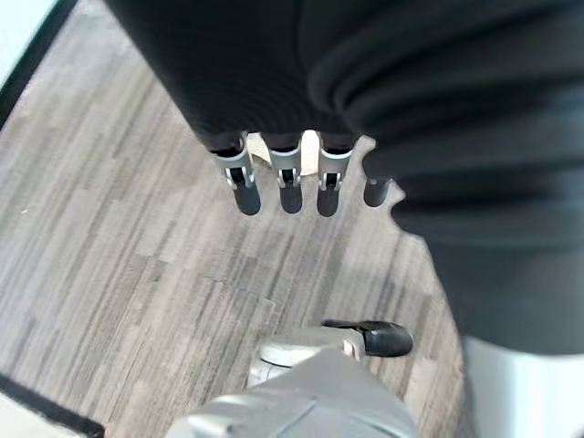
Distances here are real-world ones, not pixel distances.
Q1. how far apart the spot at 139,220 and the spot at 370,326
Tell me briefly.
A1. About 557 mm.

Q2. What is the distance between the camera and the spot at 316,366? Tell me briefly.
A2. Maybe 238 mm.

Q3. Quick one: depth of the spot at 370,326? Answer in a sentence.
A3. The spot at 370,326 sits about 532 mm away.

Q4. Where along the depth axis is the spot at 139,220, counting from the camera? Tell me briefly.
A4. 634 mm or so.

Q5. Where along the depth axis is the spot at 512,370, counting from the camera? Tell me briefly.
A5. Depth: 69 mm.

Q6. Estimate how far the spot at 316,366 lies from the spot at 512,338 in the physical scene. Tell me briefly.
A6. Roughly 197 mm in a straight line.

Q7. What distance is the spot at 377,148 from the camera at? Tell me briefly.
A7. Approximately 67 mm.

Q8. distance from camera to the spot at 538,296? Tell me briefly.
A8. About 60 mm from the camera.

